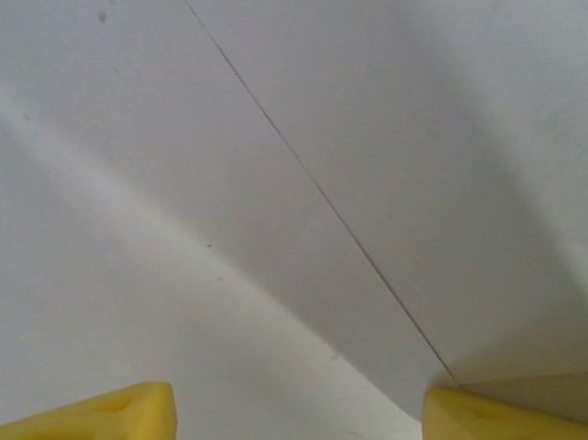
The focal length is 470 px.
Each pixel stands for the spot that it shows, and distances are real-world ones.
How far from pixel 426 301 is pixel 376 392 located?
2.9cm

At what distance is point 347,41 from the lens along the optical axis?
69mm

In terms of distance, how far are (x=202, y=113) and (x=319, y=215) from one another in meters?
0.032

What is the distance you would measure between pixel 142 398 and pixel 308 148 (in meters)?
0.052

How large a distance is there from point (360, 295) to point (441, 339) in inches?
0.65

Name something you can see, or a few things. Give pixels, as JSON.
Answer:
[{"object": "paper", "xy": [216, 251]}]

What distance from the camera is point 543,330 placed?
0.068 metres

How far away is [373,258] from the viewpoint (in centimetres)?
8.2

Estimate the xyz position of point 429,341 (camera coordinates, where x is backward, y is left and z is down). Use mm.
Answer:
(-81, -24, 21)

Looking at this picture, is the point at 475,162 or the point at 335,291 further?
the point at 335,291

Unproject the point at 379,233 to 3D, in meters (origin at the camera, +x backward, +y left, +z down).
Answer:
(-0.079, -0.014, 0.002)

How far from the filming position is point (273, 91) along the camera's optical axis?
0.267ft

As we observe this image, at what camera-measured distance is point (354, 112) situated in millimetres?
73

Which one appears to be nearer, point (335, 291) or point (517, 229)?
point (517, 229)

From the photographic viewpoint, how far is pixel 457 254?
72 millimetres

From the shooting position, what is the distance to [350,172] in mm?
78

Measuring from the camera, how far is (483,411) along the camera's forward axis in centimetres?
7.6
